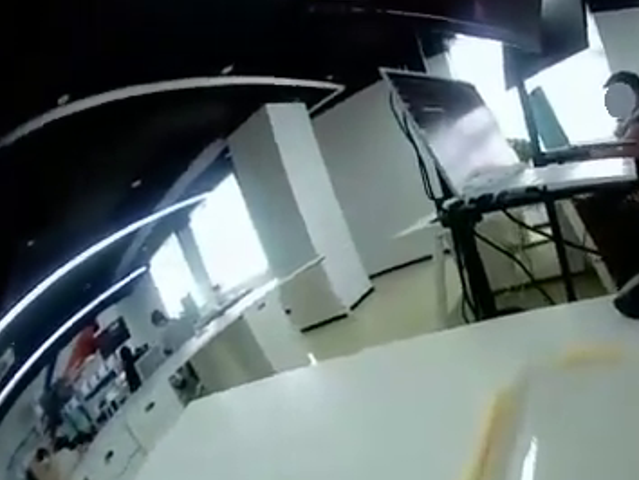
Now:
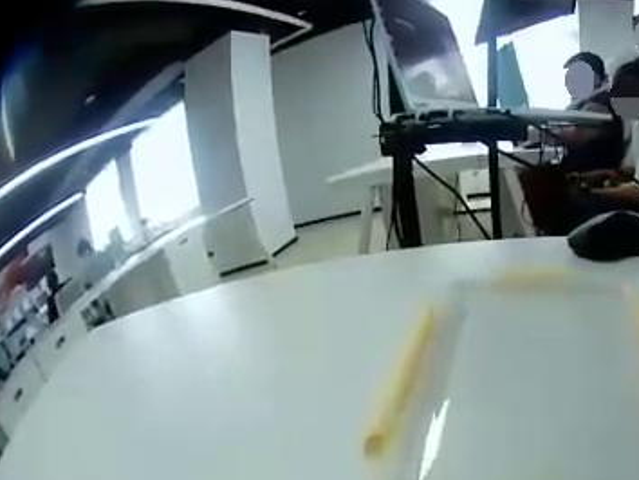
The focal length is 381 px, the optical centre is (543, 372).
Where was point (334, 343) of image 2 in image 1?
[425, 424]
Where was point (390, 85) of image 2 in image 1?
[431, 173]
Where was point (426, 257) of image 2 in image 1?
[492, 332]
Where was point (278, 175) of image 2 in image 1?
[344, 232]
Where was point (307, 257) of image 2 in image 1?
[386, 307]
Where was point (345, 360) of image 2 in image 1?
[435, 439]
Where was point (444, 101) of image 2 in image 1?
[488, 175]
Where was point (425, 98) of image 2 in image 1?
[470, 177]
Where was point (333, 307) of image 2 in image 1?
[419, 389]
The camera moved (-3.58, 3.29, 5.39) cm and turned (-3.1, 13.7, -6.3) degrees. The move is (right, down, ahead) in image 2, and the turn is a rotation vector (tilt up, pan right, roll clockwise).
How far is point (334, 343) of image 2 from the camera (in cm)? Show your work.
Match in image 1: (425, 424)
Lens distortion: too large to triangulate
Depth by eye ≈ 23.6 cm
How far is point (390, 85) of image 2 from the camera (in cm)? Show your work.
Match in image 1: (431, 173)
Lens distortion: too large to triangulate
Depth by eye ≈ 33.5 cm
